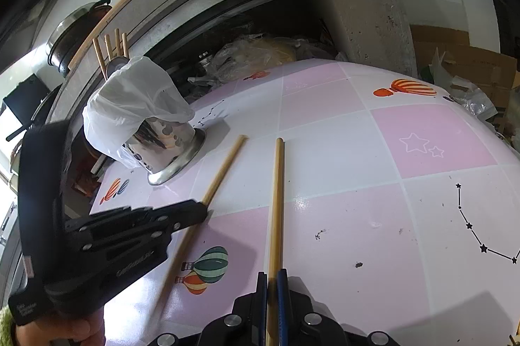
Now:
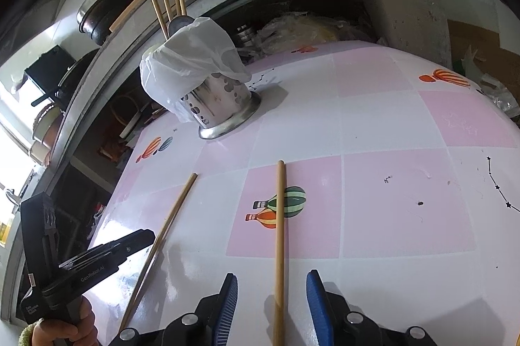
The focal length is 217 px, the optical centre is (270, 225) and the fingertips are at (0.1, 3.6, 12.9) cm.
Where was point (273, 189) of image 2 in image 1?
[201, 249]
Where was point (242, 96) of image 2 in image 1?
[184, 137]
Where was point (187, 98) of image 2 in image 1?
[128, 145]
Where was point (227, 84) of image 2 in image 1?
[165, 127]
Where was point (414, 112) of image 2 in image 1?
[363, 138]
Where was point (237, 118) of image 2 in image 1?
[182, 160]
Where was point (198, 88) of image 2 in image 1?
[136, 134]
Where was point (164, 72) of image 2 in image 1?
[101, 122]
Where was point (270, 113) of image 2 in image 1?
[209, 155]
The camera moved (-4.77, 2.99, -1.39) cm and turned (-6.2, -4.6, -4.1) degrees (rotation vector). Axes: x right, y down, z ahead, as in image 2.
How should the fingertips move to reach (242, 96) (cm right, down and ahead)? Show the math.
Same point in image 1: (184, 137)
Lens distortion: too large to triangulate
Depth by eye ≈ 27.1 cm
Right of the camera ≈ -3.9 cm
Down from the camera ≈ -18.8 cm
Offset = (right, down, depth) - fingertips = (-3.9, -18.8, 27.1) - (0.1, 3.6, 12.9) = (-4.0, -22.4, 14.2) cm
If I closed now, would that point be between the fingertips? no
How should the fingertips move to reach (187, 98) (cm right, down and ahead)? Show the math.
Same point in image 1: (128, 145)
Lens distortion: too large to triangulate
Depth by eye ≈ 24.1 cm
Right of the camera ≈ -11.2 cm
Down from the camera ≈ -17.3 cm
Offset = (right, down, depth) - fingertips = (-11.2, -17.3, 24.1) - (0.1, 3.6, 12.9) = (-11.3, -20.9, 11.2) cm
If I closed now, would that point be between the fingertips? no
